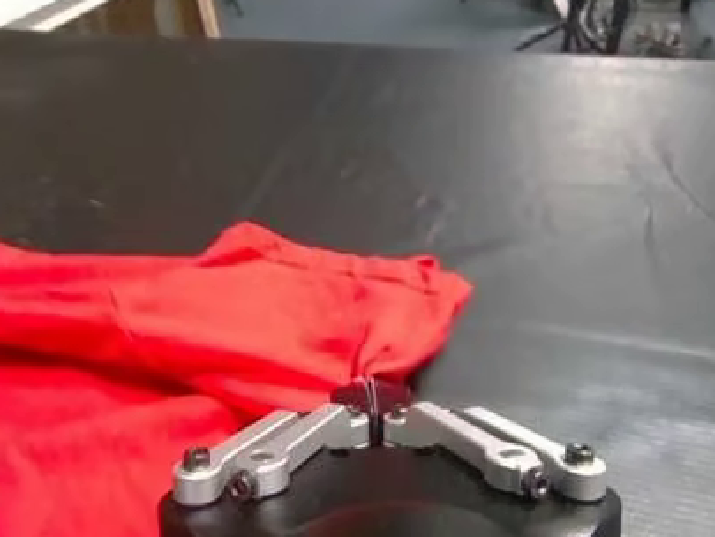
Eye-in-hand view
What is the distance between the camera and pixel 376,37? Round it.
approx. 283cm
I'd like to know which is nearer the camera: the red T-shirt seen at 37,345 or pixel 495,103.
the red T-shirt seen at 37,345
How far from the camera would you say pixel 627,504 is? Round it.
approx. 23cm
